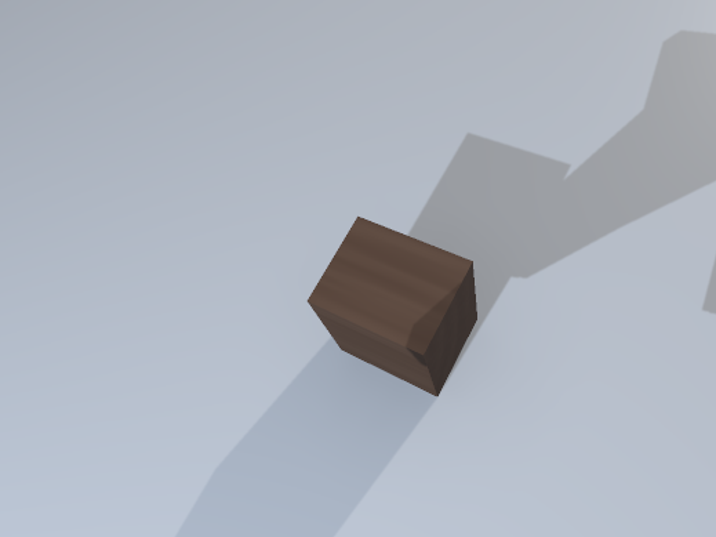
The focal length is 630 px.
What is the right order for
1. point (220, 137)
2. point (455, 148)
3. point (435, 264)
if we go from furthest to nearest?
1. point (220, 137)
2. point (455, 148)
3. point (435, 264)

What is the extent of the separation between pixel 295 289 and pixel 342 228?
2.9 centimetres

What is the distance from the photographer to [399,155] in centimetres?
24.1

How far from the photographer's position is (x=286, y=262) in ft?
0.757

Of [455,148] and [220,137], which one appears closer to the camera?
[455,148]

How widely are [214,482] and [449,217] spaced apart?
0.393ft

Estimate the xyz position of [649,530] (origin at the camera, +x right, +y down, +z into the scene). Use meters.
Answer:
(0.079, 0.072, 0.171)

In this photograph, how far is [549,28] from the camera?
0.253m

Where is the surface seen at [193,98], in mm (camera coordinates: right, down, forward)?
(-72, -74, 276)

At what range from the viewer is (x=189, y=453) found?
8.13 inches

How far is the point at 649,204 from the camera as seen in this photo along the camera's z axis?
212mm

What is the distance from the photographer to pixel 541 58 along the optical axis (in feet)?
0.813

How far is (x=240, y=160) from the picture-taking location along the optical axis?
256 millimetres

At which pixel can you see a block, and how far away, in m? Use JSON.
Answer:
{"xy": [398, 304], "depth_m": 0.168}

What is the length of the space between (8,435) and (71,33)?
7.77 inches

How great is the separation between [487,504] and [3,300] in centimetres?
19.9

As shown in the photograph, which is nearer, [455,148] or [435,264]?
[435,264]

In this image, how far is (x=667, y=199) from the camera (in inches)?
8.35
